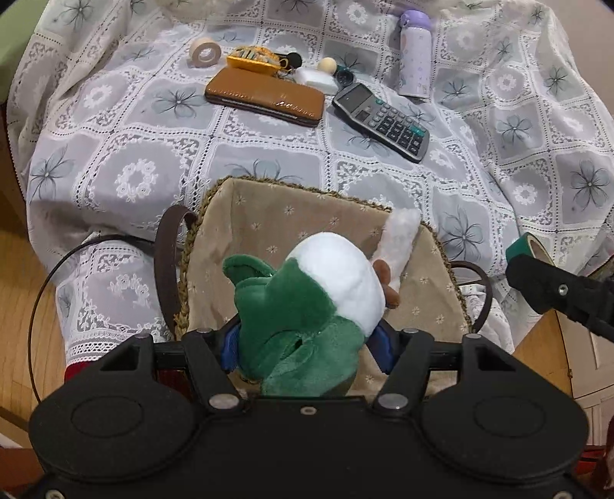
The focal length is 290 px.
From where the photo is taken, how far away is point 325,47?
1.509 feet

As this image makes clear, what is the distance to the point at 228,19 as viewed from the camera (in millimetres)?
411

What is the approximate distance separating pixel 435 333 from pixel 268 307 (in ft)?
0.66

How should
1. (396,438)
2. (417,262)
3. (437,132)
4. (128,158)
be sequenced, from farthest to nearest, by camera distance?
(437,132), (417,262), (128,158), (396,438)

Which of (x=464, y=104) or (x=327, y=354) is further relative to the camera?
(x=464, y=104)

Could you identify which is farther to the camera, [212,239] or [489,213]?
[489,213]

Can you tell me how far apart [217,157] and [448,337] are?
0.907 feet

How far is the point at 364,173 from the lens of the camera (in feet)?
0.97

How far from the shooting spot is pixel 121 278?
222mm

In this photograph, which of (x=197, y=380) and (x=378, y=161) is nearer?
(x=197, y=380)

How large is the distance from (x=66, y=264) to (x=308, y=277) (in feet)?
1.00

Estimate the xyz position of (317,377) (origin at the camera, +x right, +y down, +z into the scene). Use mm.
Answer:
(3, 47, 97)

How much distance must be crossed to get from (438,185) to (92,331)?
400mm

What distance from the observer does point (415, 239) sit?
0.30 metres

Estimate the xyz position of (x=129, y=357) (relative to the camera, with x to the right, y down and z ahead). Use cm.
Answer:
(-6.1, 3.6, 7.8)

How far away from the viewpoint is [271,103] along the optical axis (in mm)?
306

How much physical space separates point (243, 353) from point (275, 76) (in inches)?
15.83

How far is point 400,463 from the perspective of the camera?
1.59 inches

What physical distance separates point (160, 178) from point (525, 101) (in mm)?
585

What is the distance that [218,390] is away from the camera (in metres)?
0.06

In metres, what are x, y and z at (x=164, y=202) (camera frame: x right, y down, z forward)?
(-0.132, -0.043, 0.232)

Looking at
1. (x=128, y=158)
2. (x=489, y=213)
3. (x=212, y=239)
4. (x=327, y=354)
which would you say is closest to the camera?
(x=327, y=354)

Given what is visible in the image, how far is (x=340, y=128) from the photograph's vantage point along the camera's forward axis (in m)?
0.34
